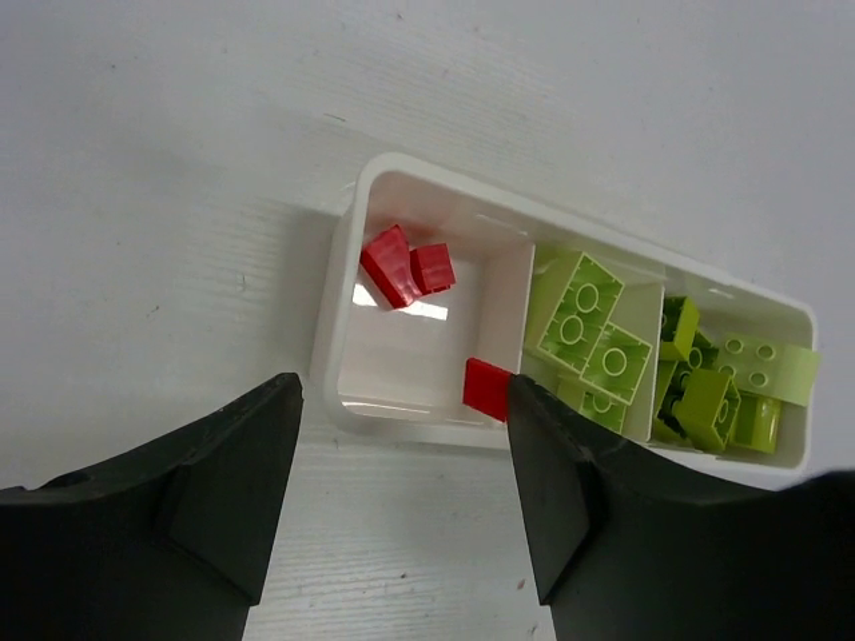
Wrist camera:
### Would nudging the camera leftward bring the lime-green brick @ column 575, row 297 closer to the middle of the view?
no

### Would a robot that believes the tiny red lego @ column 384, row 257 is further right than the lime-green brick @ column 575, row 297 in this view be mistaken?
yes

